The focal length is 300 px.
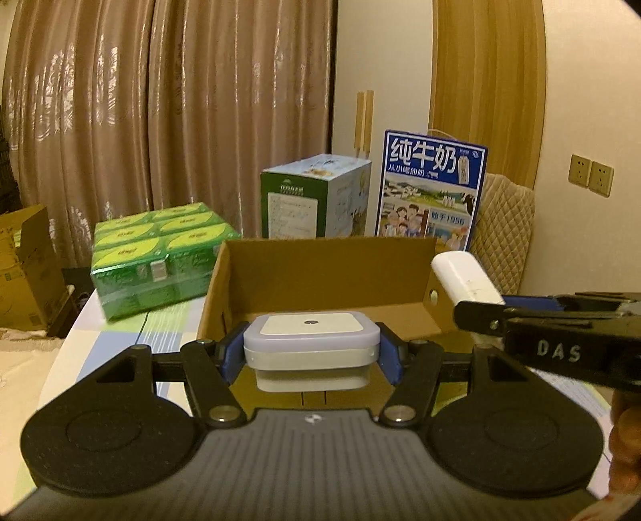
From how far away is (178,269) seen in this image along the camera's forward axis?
0.442 metres

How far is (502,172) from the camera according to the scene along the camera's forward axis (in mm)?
745

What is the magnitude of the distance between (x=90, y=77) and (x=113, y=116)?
0.901ft

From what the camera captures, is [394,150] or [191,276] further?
[394,150]

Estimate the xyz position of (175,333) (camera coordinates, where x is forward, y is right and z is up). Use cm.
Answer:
(40.5, -20.6, -11.8)

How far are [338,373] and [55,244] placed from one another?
1.835m

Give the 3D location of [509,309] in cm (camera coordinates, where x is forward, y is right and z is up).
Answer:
(12.7, 10.1, -2.8)

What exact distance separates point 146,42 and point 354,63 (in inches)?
37.61

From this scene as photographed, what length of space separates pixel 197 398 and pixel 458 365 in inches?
3.16

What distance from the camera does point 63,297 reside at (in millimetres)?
889

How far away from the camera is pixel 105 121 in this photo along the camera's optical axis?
1067 mm

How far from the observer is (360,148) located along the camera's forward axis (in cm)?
103.2

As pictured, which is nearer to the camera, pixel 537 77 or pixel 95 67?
pixel 537 77

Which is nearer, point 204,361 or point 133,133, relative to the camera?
point 204,361

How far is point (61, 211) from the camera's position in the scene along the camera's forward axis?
1.165m

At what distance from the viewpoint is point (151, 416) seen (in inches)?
2.09

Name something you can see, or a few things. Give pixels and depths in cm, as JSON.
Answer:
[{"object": "green-and-white milk carton box", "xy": [317, 196], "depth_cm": 46.1}, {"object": "blue milk box", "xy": [433, 192], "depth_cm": 59.4}, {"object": "open cardboard box", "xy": [329, 265], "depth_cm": 43.7}, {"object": "green shrink-wrapped pack", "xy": [156, 257], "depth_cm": 42.0}, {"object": "square white plug-in night light", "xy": [311, 341], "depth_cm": 11.7}, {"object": "remote", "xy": [465, 281], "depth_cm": 18.3}]

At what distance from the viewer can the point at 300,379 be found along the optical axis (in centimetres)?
12.3
